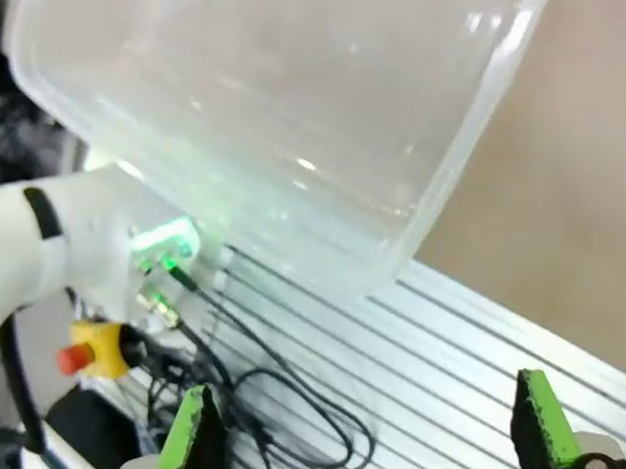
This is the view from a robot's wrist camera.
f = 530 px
Along the viewing direction, how far away is the surface at (x=340, y=416)?
[A] 0.566 metres [B] 1.951 metres [C] 1.051 metres
[A] 0.566 metres

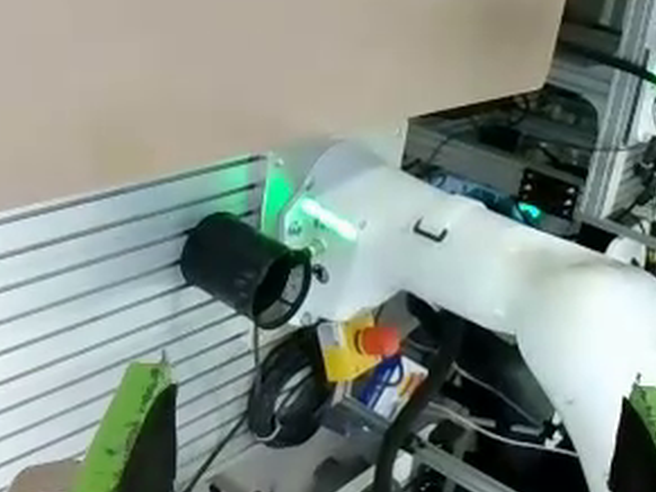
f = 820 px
Along the viewing direction, how far away is the surface at (x=280, y=443)?
[A] 0.386 metres [B] 0.237 metres [C] 0.628 metres [D] 1.023 metres
[D] 1.023 metres

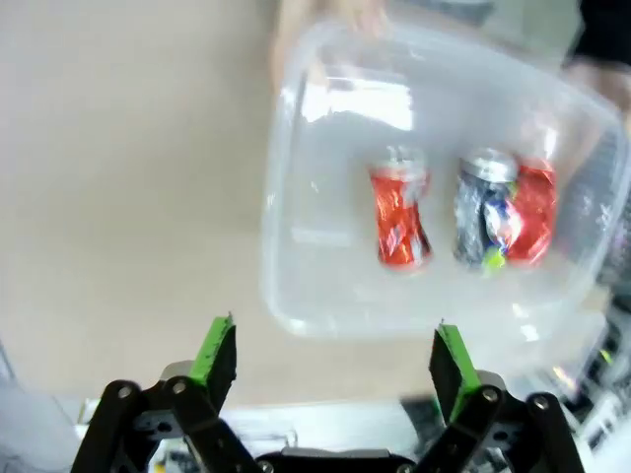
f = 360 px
Along the viewing direction, how far away is the surface at (x=55, y=261)?
[A] 0.554 metres [B] 0.244 metres [C] 0.368 metres
[C] 0.368 metres

